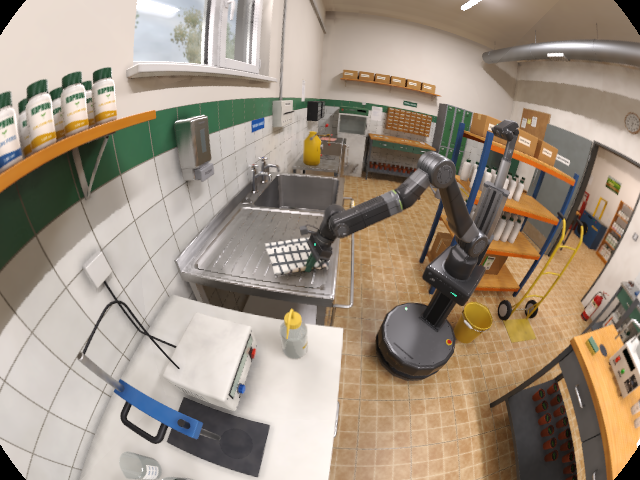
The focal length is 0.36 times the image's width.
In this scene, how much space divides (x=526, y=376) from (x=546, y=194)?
3234 mm

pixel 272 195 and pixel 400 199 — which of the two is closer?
pixel 400 199

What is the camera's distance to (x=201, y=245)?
93.3 centimetres

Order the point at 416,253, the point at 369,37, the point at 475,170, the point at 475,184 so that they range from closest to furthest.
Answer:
the point at 475,184 < the point at 475,170 < the point at 416,253 < the point at 369,37

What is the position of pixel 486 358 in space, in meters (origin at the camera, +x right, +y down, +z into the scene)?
(1.361, 0.968, 1.345)

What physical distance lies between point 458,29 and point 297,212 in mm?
4904

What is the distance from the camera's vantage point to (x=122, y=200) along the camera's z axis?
0.47m

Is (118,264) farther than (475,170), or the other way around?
(475,170)

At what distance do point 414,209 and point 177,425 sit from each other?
3.71 m

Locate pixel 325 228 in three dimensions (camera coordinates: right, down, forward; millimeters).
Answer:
(18, -38, 748)

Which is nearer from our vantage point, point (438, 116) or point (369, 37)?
point (369, 37)

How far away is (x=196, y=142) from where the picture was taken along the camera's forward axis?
664 millimetres

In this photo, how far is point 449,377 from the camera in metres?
1.26

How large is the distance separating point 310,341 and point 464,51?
563.4 cm

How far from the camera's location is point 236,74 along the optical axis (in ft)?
2.76

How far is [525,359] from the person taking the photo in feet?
4.10

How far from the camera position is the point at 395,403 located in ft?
3.77

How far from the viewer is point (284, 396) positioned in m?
0.50

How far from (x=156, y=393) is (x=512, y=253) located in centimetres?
252.6

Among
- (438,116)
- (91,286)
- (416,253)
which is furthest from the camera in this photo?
(438,116)

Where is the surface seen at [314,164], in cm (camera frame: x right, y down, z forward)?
(-6.0, -82.7, 241.7)

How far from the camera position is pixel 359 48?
10.910ft

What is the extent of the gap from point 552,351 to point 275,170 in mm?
3318
